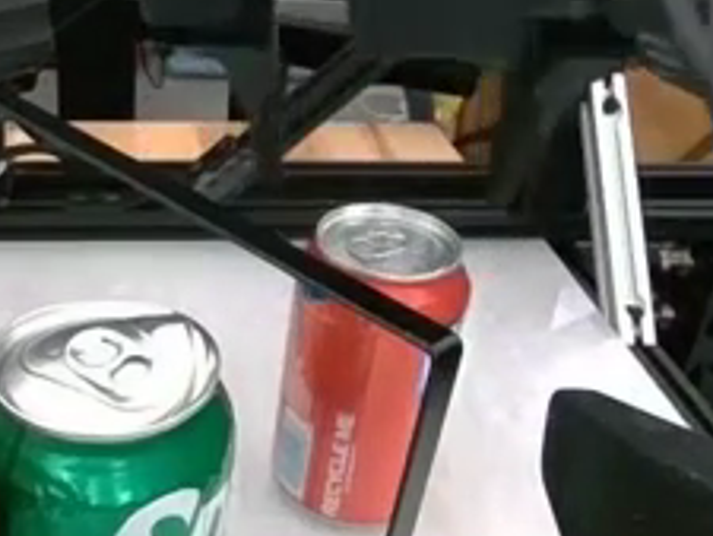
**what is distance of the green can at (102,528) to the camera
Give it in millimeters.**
Its depth is about 218 millimeters.

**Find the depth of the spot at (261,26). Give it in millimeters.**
It's 350 millimeters away.

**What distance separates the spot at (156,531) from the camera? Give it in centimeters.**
22.4 centimeters.

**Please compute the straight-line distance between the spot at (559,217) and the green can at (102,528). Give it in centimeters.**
49.0 centimeters

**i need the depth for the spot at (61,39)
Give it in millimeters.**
Depth: 868 millimeters.

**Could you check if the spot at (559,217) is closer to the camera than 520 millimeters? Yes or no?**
No

